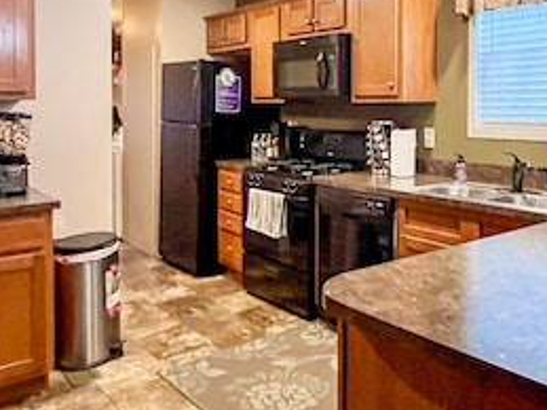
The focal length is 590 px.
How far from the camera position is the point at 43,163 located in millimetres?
3632

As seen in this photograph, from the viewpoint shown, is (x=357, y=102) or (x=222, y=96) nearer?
(x=357, y=102)

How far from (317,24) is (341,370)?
3.19 m

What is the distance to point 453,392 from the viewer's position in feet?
3.83

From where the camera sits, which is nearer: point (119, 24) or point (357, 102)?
point (357, 102)

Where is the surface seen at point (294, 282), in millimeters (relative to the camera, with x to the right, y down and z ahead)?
(164, 497, 4027)

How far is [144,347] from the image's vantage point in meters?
3.57

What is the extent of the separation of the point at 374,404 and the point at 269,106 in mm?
4060

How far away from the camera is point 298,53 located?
4260mm

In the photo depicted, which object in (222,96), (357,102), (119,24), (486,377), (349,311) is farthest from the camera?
(119,24)

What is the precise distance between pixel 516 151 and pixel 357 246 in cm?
109

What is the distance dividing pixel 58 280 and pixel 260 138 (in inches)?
83.7

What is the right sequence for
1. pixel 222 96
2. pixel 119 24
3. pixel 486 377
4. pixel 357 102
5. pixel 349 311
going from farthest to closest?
pixel 119 24 > pixel 222 96 > pixel 357 102 > pixel 349 311 > pixel 486 377

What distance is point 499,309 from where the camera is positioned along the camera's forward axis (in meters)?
1.25

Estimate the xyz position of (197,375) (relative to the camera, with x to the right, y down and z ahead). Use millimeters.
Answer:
(-366, 851, 3175)

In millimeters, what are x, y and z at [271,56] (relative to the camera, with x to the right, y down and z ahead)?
(3, -1181, 4594)

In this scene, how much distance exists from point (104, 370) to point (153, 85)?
2856 mm

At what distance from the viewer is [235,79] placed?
4930 millimetres

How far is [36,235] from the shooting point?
296cm

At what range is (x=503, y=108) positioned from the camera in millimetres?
3408

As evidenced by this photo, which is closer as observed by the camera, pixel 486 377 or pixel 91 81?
pixel 486 377

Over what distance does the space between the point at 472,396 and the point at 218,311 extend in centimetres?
312

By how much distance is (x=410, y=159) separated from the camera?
384 cm
